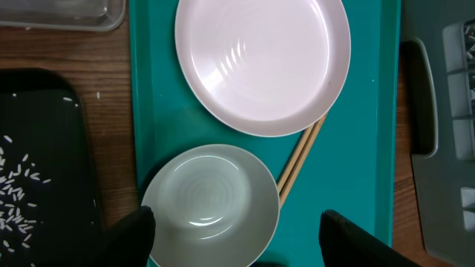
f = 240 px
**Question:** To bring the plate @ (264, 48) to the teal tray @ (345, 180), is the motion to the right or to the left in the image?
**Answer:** Right.

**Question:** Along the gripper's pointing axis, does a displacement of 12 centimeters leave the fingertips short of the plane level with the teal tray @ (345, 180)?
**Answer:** Yep.

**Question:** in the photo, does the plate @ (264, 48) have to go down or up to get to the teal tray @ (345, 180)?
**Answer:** Down.

